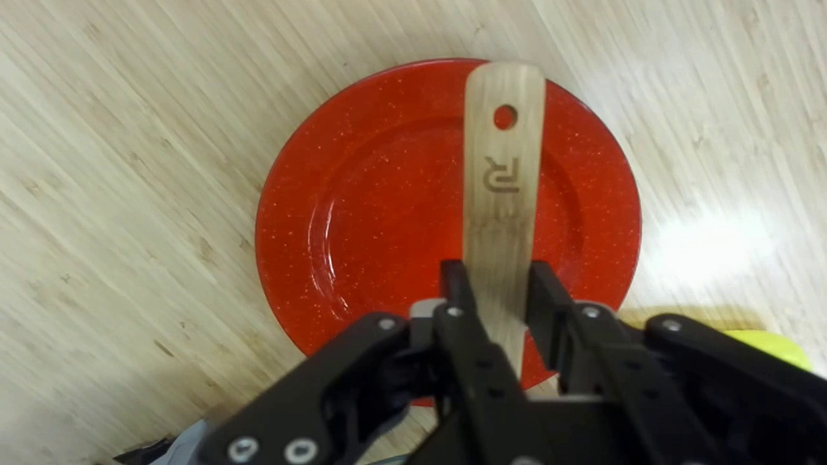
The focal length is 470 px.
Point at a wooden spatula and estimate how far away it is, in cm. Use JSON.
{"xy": [506, 84], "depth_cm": 14.2}
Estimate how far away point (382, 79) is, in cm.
27.4
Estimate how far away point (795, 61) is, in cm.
29.1
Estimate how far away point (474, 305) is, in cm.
13.3
